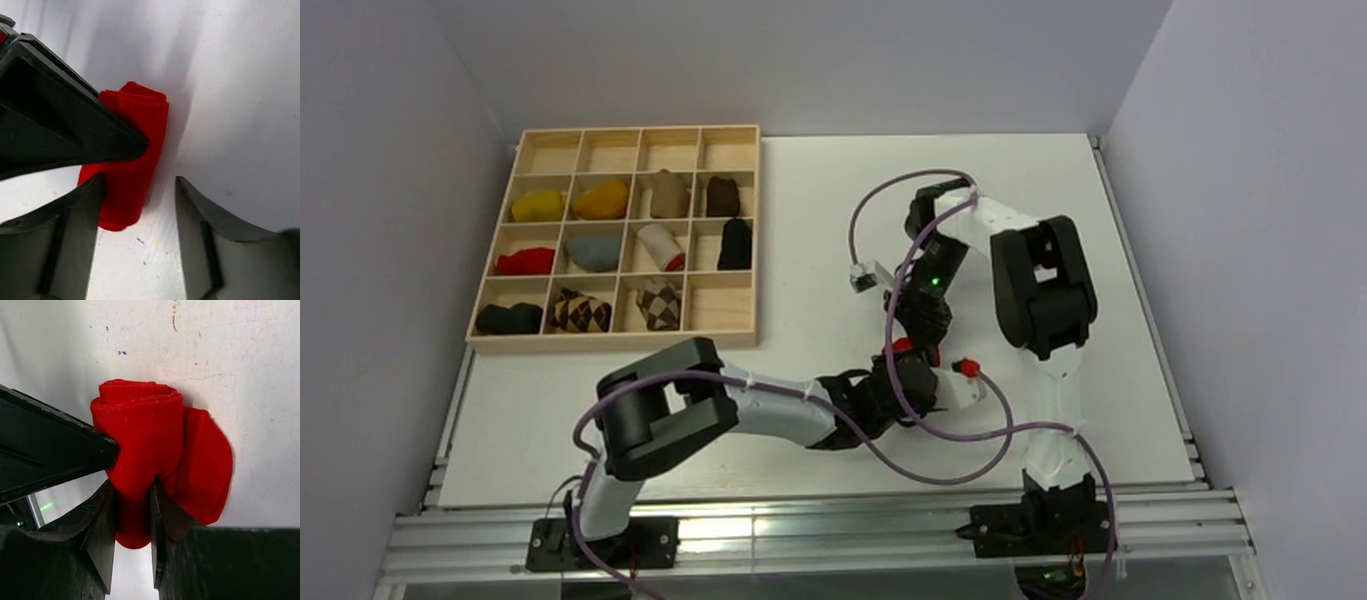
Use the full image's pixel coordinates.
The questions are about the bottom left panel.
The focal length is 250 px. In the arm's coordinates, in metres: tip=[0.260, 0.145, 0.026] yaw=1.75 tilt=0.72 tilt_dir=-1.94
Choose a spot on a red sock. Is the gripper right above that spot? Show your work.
Red sock: pixel (147, 452)
Spot straight below the gripper: (151, 467)
Gap right in the picture ≈ 0.017 m
Gap up in the picture ≈ 0.031 m
Picture right, in the arm's axes = (cos(yaw), sin(yaw)) = (cos(1.75), sin(1.75)) = (-0.178, 0.984)
Picture up, in the arm's axes = (-sin(yaw), cos(yaw)) = (-0.984, -0.178)
Move = gap right × picture right + gap up × picture up = 0.017 × (-0.178, 0.984) + 0.031 × (-0.984, -0.178) = (-0.034, 0.011) m
Goal = tip + move = (0.260, 0.145) + (-0.034, 0.011) = (0.226, 0.156) m
Distance to move = √((-0.034)² + 0.011²) = 0.036 m
Lined up (within 0.02 m)? 0.036 ≥ 0.02, so no
